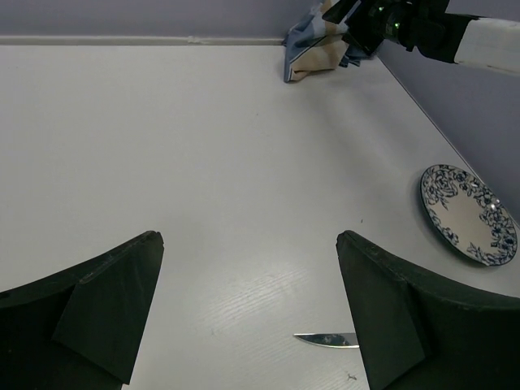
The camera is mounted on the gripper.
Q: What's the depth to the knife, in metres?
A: 0.404 m
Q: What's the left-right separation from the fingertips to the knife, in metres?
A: 0.097 m right
